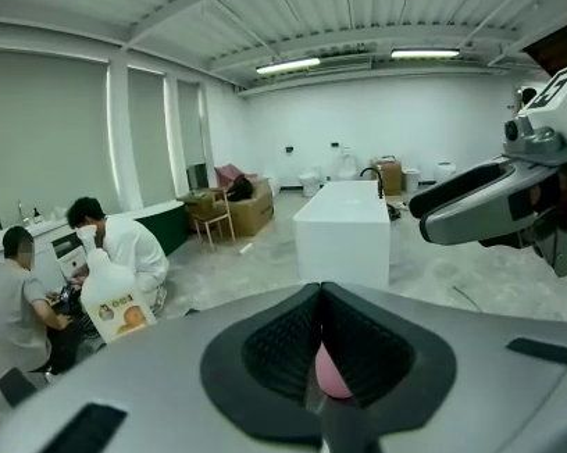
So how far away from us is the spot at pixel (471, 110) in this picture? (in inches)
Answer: 113.9
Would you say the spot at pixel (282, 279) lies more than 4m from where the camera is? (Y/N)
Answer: N.
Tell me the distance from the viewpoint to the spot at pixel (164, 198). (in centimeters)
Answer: 309.9
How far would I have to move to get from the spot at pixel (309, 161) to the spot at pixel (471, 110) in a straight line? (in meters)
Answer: 3.875
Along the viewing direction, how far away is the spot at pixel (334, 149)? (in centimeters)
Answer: 429.5
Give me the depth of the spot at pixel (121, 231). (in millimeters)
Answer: 1289
